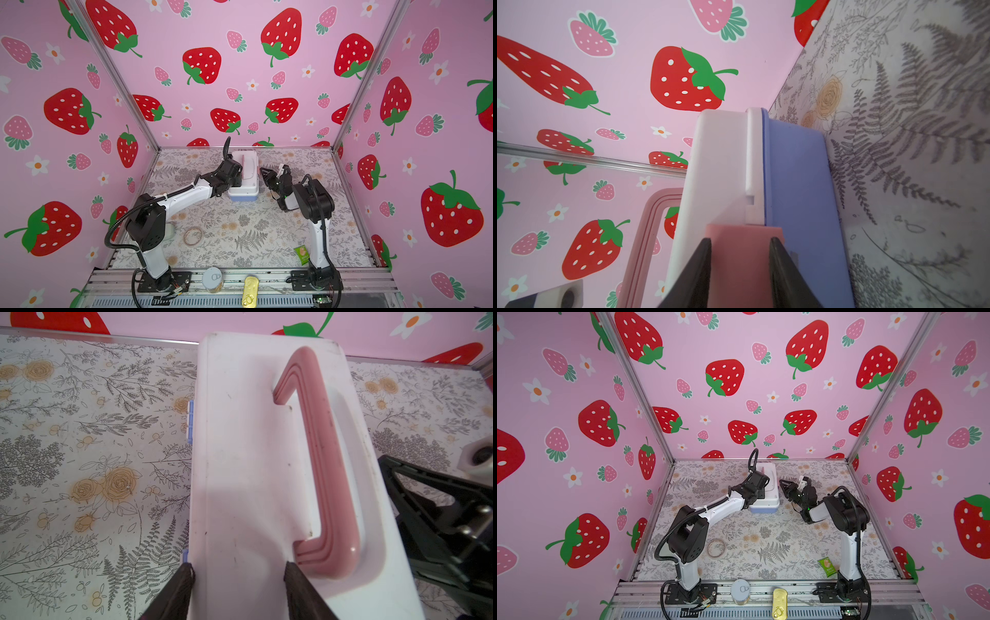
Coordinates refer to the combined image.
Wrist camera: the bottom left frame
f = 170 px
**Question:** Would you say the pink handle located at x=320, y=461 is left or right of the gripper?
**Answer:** right

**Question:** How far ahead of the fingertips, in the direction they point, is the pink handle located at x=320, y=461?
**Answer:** 1.1 centimeters

